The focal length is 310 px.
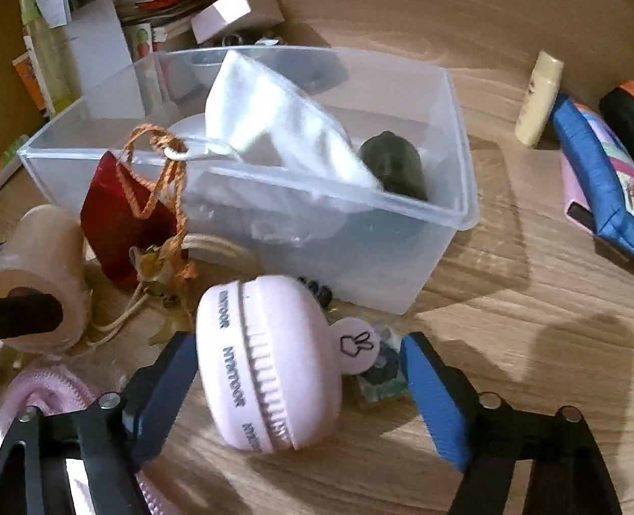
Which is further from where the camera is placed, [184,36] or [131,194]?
[184,36]

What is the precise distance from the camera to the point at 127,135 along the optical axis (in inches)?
8.64

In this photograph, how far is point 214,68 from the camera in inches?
8.67

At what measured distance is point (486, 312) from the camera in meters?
0.149

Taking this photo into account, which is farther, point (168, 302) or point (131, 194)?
point (168, 302)

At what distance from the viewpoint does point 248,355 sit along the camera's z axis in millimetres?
80

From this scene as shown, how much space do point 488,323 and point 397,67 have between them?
175 millimetres

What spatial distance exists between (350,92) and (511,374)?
0.700 ft

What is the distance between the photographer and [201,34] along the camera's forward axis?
244mm

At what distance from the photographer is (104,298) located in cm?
15.2

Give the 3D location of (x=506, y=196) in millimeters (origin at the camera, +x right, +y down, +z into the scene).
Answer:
(145, -46, 205)

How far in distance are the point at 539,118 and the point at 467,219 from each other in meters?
0.246

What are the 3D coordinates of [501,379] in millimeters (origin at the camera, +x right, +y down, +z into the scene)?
(91, 59, 126)

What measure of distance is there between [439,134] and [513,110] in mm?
208

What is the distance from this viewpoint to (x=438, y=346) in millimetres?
139

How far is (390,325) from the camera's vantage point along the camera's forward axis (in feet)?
0.479

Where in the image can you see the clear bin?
[445, 223]

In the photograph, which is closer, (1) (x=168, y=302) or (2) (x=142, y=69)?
(1) (x=168, y=302)
